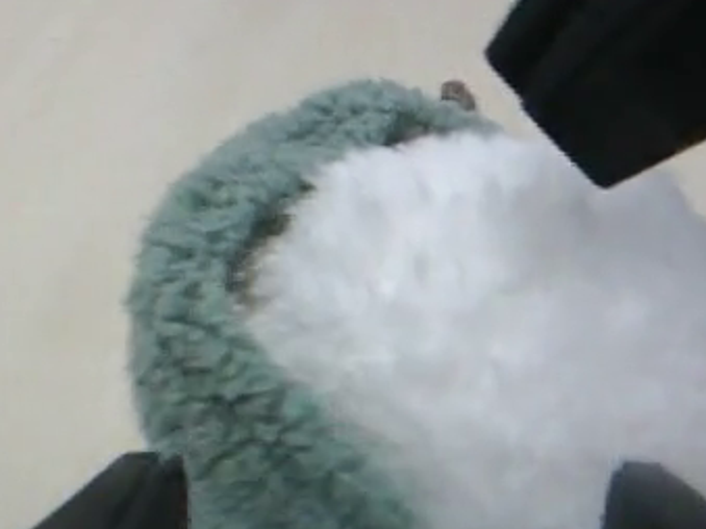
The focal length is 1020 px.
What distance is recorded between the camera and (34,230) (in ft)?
1.385

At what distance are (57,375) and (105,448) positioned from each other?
0.128 feet

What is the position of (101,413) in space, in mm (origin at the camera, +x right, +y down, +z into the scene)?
(-86, 51, 355)

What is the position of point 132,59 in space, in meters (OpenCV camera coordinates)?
(-0.107, -0.099, 0.511)

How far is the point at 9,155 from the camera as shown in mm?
458

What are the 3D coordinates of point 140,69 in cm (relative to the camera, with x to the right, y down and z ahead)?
(-10.2, -9.3, 50.5)

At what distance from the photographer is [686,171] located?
446 mm

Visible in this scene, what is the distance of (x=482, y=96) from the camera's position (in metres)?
0.492

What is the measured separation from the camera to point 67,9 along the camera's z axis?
0.545 meters

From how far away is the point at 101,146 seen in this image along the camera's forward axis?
18.16 inches

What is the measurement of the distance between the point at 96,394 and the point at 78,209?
0.331 ft

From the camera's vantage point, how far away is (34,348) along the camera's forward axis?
0.376 m

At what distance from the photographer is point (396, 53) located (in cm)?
51.7

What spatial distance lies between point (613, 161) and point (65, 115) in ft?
1.238

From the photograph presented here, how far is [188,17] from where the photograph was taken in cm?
54.0
